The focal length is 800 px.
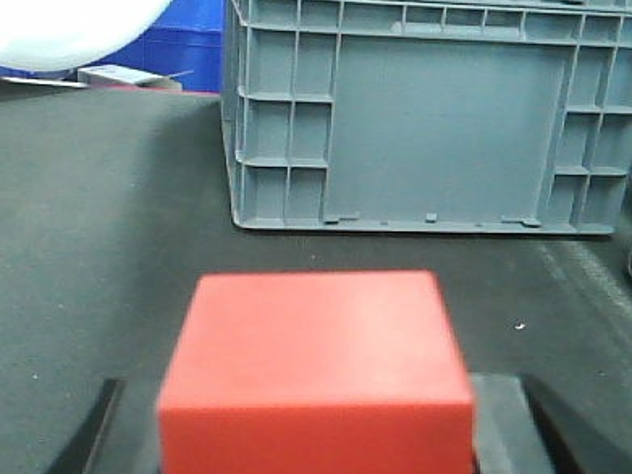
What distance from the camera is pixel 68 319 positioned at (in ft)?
1.99

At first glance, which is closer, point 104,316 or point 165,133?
point 104,316

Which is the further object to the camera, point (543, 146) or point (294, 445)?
point (543, 146)

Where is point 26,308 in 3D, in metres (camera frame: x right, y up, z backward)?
(-0.222, -0.055, -0.619)

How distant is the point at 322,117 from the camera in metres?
0.76

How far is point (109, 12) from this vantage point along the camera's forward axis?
1.27m

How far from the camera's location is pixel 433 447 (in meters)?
0.09

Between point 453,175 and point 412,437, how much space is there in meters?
0.73

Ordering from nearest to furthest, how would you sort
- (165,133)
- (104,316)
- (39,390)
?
(39,390) → (104,316) → (165,133)

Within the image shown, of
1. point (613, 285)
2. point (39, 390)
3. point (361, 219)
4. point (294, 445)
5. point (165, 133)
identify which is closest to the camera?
point (294, 445)

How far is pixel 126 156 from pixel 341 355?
935 mm

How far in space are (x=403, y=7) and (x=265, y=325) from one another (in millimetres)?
668

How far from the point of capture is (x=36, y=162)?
937mm

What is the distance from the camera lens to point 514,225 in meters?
0.82

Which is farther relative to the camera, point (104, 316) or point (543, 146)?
point (543, 146)

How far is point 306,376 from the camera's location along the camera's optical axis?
0.278 ft

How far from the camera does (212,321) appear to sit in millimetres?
100

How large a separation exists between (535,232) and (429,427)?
76.3cm

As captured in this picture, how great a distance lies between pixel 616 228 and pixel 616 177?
82 millimetres

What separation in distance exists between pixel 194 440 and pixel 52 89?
4.200 feet

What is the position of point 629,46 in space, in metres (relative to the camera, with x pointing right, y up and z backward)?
(0.297, 0.182, -0.761)

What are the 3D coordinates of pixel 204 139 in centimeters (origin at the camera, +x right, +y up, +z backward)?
(-15.0, 13.1, -107.3)

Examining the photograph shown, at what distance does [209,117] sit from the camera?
1.18m
